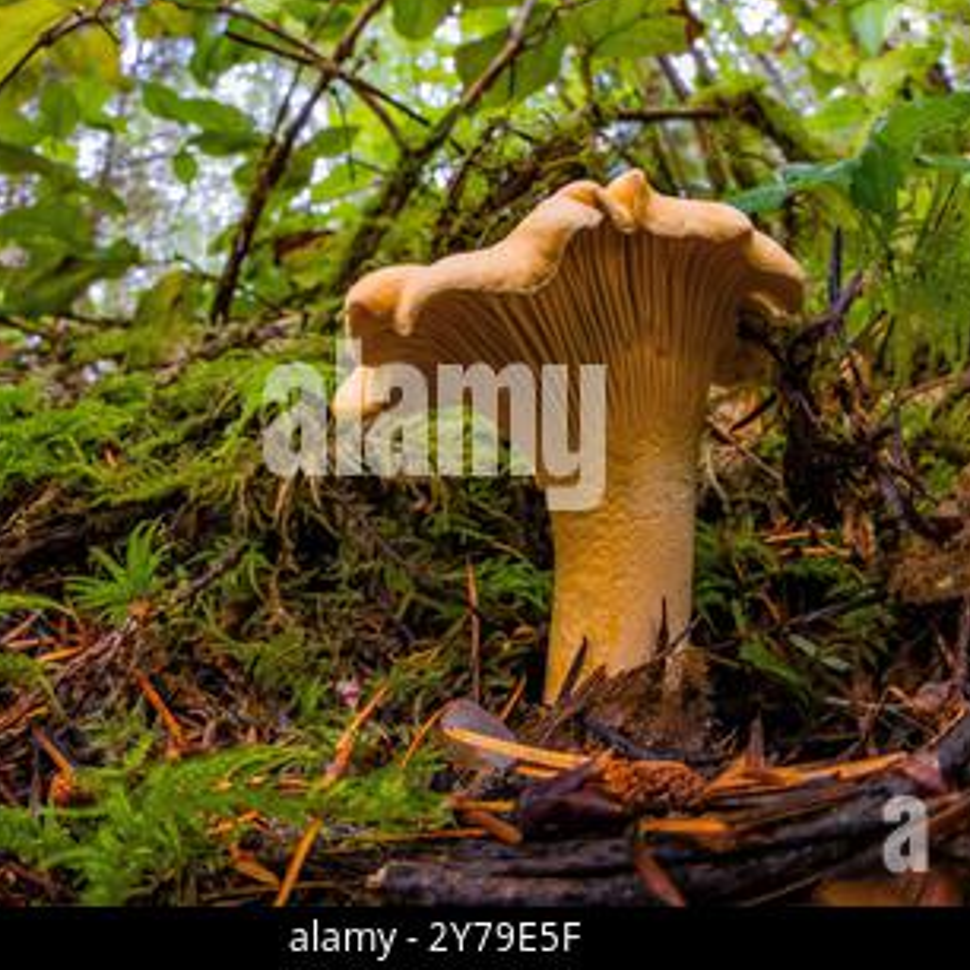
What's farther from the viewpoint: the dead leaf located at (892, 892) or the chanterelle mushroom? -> chanterelle mushroom
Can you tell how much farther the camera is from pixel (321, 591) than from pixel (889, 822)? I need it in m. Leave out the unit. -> 0.135
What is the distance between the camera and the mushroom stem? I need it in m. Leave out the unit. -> 0.299
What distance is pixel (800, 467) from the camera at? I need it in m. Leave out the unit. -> 0.327
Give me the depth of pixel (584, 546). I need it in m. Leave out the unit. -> 0.304
